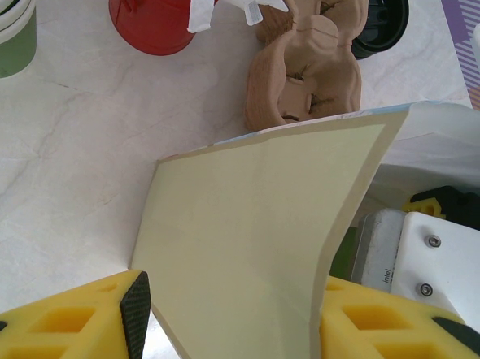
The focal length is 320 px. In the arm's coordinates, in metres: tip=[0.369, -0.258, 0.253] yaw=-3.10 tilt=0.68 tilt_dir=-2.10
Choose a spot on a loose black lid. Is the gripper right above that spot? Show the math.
Loose black lid: at (381, 10)
Going straight down, the gripper lands at: (118, 226)
Offset right in the image ≈ 0.301 m
Offset up in the image ≈ 0.257 m
Image right, in the arm's axes = (cos(yaw), sin(yaw)) = (cos(-3.10), sin(-3.10)) = (-0.999, -0.042)
Image up, in the arm's axes = (-sin(yaw), cos(yaw)) = (0.042, -0.999)
Move = offset right × image right + offset up × image up = 0.301 × (-0.999, -0.042) + 0.257 × (0.042, -0.999) = (-0.290, -0.269) m
Target = tip + move = (0.369, -0.258) + (-0.290, -0.269) = (0.079, -0.527) m
Distance to move = √((-0.290)² + (-0.269)²) = 0.396 m
Lined up (within 0.02 m)? 0.396 ≥ 0.02, so no
